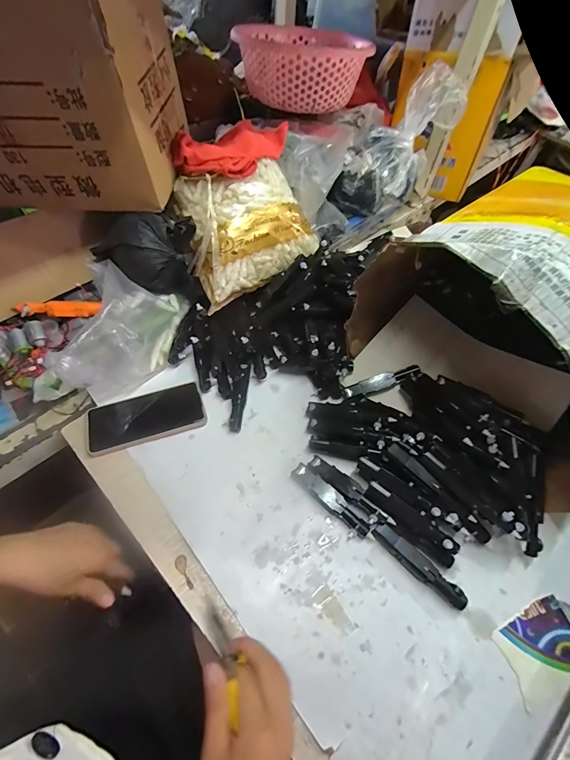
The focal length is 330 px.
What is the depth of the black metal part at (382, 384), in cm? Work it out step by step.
Endpoints: (344, 396), (421, 371)
Actual span ≈ 12.6 cm
Span in the image = √((421 − 344)² + (396 − 371)²) = 81 px
Depth = focal length × actual span / span in the image = 330 × 12.6 / 81 = 51.3 cm
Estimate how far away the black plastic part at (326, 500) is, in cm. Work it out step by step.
Endpoints: (294, 469), (369, 533)
Actual span ≈ 12.9 cm
Span in the image = √((369 − 294)² + (533 − 469)²) = 99 px
Depth = focal length × actual span / span in the image = 330 × 12.9 / 99 = 43.0 cm
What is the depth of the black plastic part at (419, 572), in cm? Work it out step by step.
Endpoints: (376, 525), (464, 608)
Actual span ≈ 14.3 cm
Span in the image = √((464 − 376)² + (608 − 525)²) = 121 px
Depth = focal length × actual span / span in the image = 330 × 14.3 / 121 = 39.0 cm
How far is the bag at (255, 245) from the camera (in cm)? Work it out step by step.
Endpoints: (180, 176), (226, 304)
Actual span ≈ 22.4 cm
Span in the image = √((226 − 180)² + (304 − 176)²) = 136 px
Depth = focal length × actual span / span in the image = 330 × 22.4 / 136 = 54.4 cm
